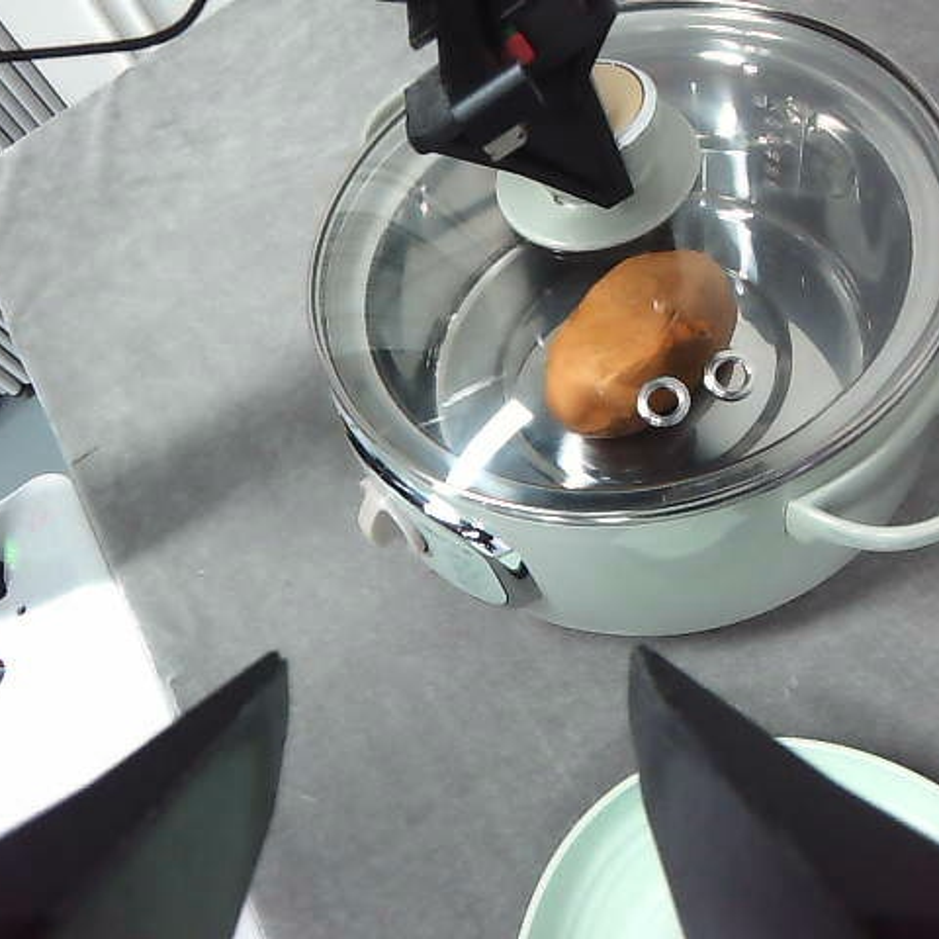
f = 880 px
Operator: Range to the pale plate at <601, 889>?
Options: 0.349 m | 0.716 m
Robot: 0.349 m
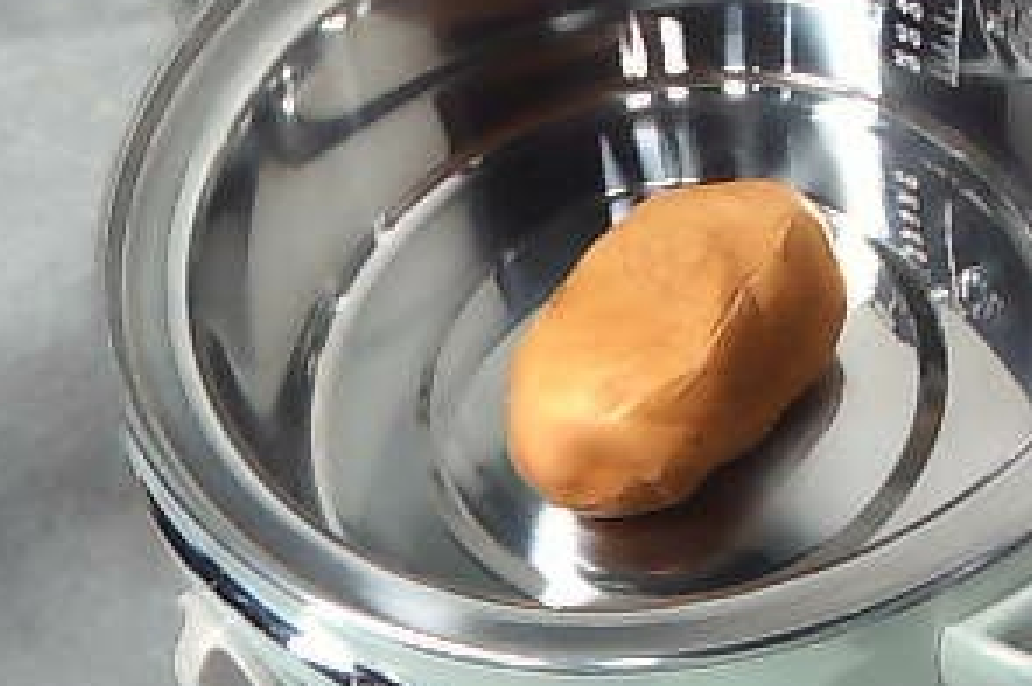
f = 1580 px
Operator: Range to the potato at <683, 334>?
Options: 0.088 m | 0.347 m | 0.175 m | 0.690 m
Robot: 0.347 m
